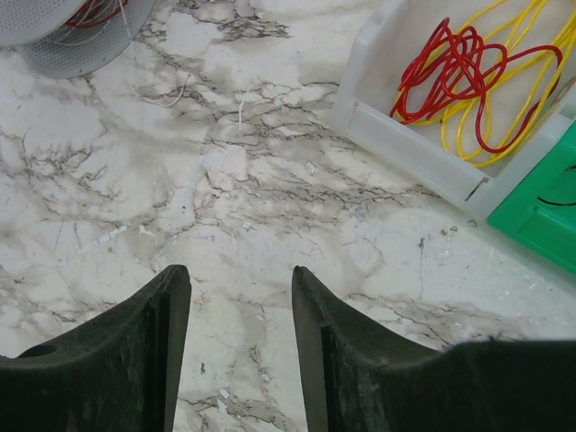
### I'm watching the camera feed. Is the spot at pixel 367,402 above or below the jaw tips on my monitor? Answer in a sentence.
The spot at pixel 367,402 appears below the jaw tips in the image.

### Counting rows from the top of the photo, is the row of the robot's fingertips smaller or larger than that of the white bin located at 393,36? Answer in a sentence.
The row number is larger for the robot's fingertips.

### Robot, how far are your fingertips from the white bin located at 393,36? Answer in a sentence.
Distance is 19.3 cm.

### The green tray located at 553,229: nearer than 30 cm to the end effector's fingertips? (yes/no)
Yes.

